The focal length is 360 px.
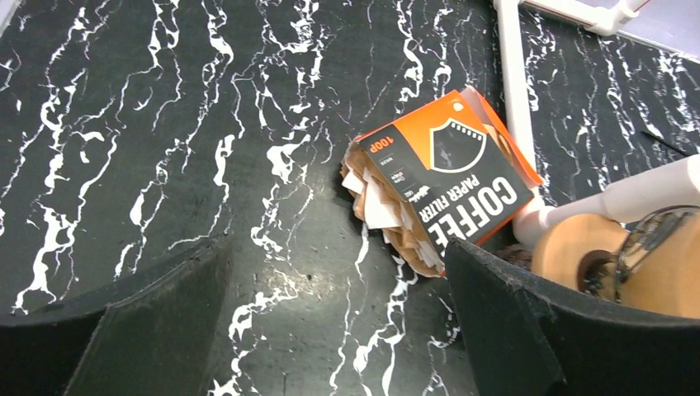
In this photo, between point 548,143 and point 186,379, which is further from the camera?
point 548,143

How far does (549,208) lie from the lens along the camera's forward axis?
0.348 m

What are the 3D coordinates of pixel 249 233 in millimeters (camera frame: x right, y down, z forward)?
(-82, 28, 313)

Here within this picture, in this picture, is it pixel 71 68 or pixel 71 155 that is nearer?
pixel 71 155

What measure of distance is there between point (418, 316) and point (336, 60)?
28.5 centimetres

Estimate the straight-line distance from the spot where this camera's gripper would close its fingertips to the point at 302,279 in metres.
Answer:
0.174

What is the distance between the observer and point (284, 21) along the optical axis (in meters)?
0.399

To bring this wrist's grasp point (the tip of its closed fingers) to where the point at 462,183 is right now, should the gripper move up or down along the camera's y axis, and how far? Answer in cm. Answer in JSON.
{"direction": "up", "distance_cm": 3.4}

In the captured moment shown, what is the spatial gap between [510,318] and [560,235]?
0.706ft

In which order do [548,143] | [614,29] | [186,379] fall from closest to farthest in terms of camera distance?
1. [186,379]
2. [548,143]
3. [614,29]

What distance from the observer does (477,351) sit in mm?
117

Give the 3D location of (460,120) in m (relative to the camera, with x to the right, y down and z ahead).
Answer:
(0.114, -0.079, 0.347)

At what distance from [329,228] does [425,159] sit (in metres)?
0.108

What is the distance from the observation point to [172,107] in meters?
0.331

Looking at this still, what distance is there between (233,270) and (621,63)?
64.8cm

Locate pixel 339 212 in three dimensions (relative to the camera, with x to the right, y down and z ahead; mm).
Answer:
(-4, 10, 342)

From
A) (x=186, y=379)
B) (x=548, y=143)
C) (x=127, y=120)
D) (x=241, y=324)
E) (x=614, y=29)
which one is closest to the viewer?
(x=186, y=379)

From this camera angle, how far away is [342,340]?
30.5 cm

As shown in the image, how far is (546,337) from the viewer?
0.077 m

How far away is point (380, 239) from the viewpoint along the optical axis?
345 millimetres

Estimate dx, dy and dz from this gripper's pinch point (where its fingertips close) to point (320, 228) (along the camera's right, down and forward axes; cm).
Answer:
(-1.9, 0.7, 18.3)

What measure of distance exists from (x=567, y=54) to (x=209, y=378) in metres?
0.613

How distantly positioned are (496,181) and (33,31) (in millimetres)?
447

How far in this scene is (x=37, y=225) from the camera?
0.890ft

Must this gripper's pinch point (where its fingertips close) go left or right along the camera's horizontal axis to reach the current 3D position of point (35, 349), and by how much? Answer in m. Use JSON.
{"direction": "left", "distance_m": 0.046}

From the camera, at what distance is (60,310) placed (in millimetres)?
75
